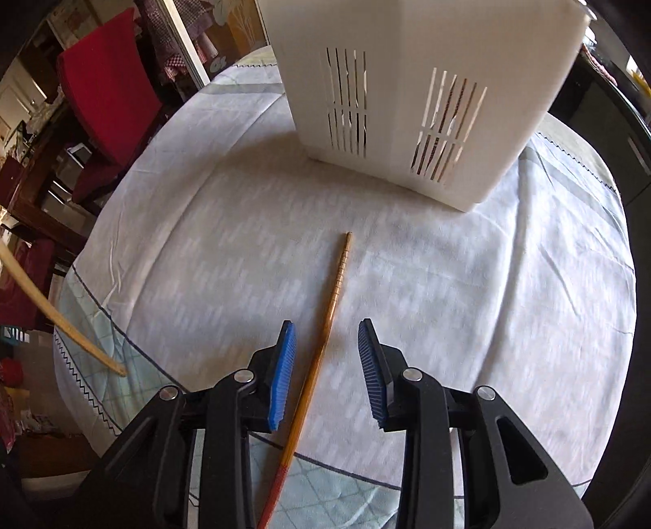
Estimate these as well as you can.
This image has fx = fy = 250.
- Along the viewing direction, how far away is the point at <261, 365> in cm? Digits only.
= 8.7
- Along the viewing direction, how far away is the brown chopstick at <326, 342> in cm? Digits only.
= 13.4
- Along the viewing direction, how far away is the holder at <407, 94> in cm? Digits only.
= 8.9
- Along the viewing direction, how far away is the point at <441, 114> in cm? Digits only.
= 8.9
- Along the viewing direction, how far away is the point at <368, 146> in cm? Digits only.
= 13.7
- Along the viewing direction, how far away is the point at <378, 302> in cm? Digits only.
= 13.8
